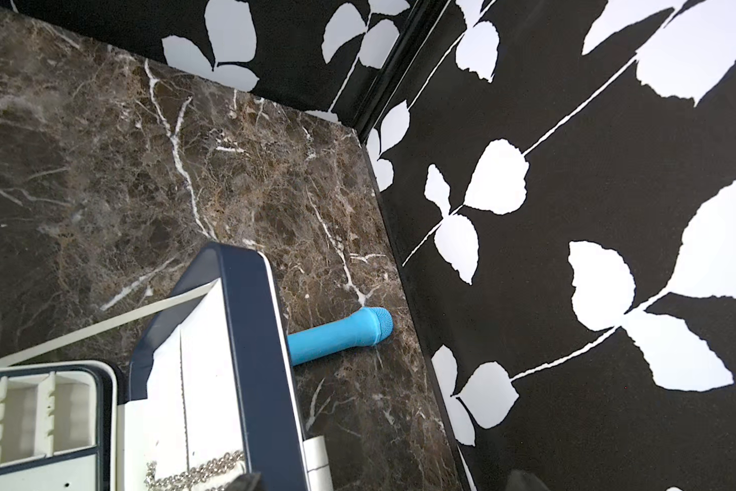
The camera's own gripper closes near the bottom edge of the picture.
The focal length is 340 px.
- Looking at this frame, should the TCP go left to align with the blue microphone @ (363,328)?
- yes
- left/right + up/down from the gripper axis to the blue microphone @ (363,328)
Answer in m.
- left 0.025 meters / down 0.137 meters
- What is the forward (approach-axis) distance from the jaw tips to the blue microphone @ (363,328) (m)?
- 0.294 meters
